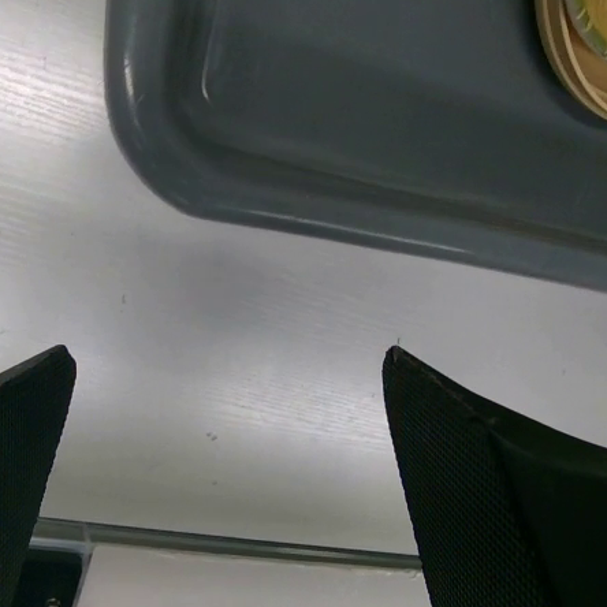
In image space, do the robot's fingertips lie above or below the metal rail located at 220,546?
Above
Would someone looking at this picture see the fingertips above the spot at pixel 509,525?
Yes
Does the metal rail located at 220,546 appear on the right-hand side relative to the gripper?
No
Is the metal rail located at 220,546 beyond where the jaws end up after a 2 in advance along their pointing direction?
No
